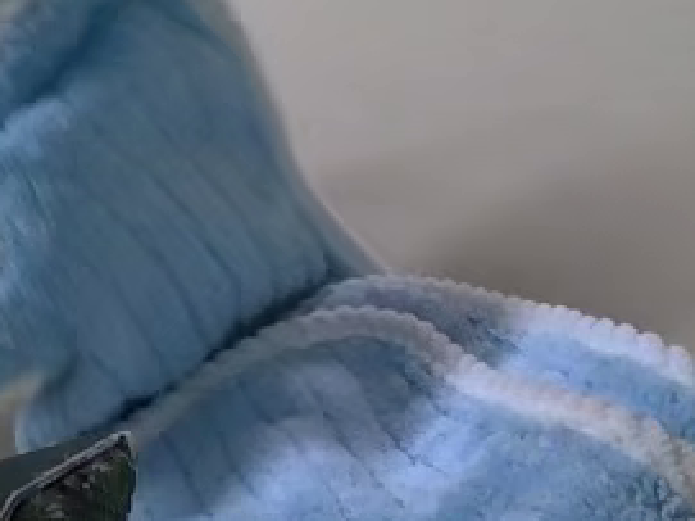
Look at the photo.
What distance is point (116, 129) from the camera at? Roughly 23.3 cm.
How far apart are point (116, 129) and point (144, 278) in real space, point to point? Roughly 3.4 cm.
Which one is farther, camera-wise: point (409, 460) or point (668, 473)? Point (409, 460).
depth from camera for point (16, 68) Roughly 22.9 cm.
